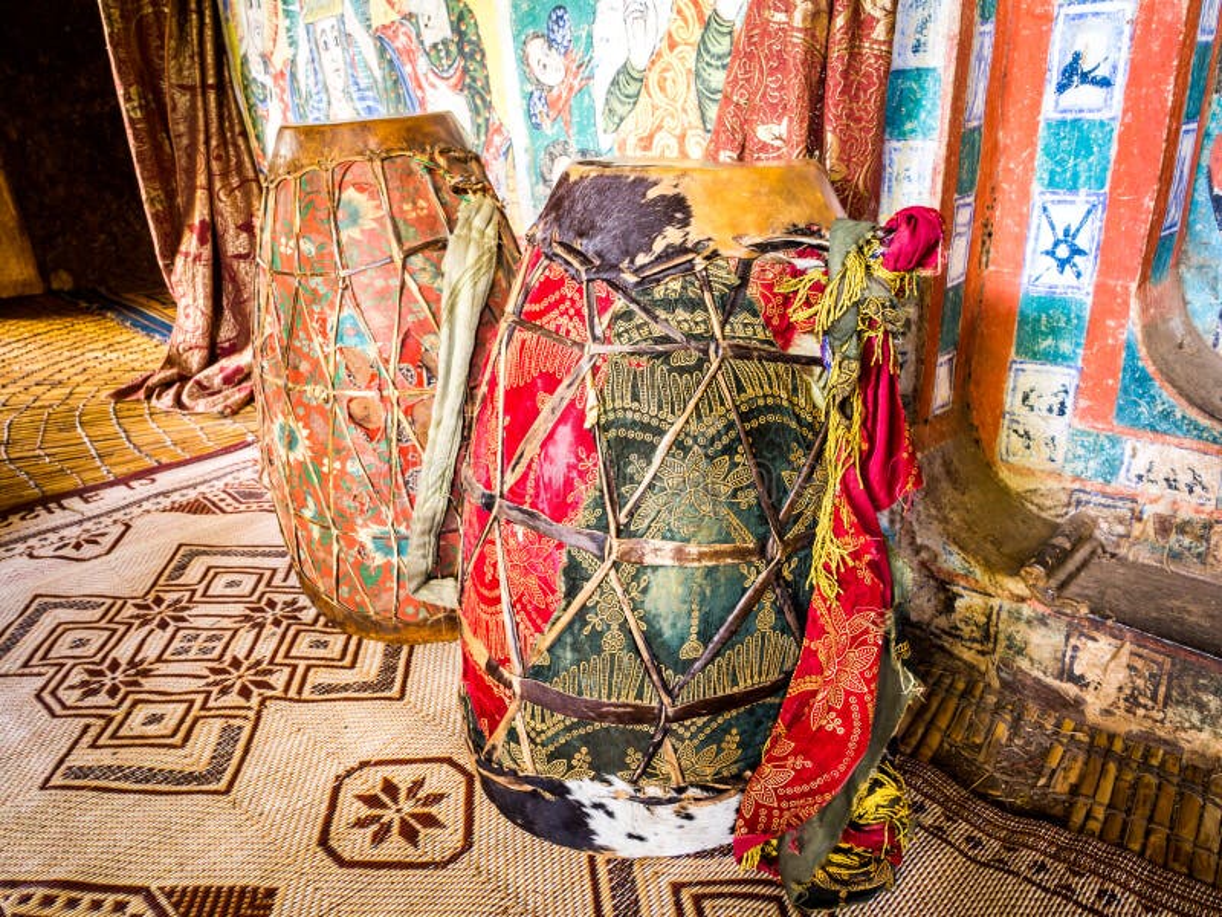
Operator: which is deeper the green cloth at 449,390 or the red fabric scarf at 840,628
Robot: The green cloth.
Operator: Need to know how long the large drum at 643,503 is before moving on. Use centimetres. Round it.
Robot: Roughly 71 cm.
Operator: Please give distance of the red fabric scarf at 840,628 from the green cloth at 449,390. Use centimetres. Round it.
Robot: Roughly 56 cm.
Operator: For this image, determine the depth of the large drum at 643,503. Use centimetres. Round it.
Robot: Roughly 106 cm.
